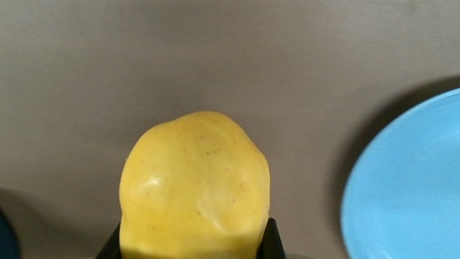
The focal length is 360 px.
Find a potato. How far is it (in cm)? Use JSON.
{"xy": [196, 215], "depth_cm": 11.4}
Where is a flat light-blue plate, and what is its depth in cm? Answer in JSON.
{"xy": [440, 198], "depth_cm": 26.6}
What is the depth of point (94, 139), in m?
0.322
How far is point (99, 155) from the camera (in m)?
0.325
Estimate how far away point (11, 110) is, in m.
0.331
